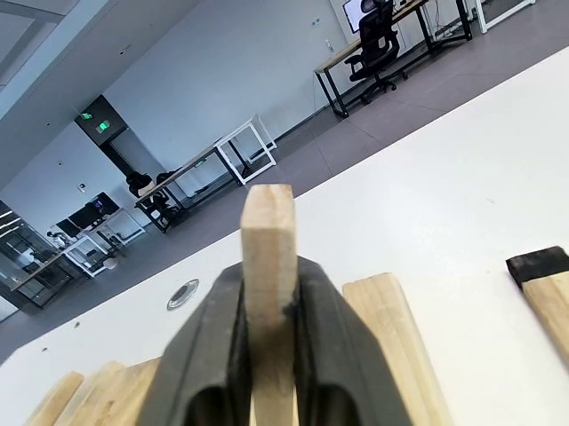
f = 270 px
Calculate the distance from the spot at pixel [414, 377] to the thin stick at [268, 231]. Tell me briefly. Approximately 116 millimetres.
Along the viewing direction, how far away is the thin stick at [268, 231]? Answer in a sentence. That's 61 millimetres.
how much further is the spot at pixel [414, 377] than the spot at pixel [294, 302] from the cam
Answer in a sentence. The spot at pixel [414, 377] is farther by 62 millimetres.
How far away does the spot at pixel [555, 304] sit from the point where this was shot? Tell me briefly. Looks like 128 millimetres.
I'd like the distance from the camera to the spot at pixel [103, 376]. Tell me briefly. Close to 261 millimetres.
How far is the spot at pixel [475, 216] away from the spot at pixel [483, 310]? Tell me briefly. Just about 87 millimetres.
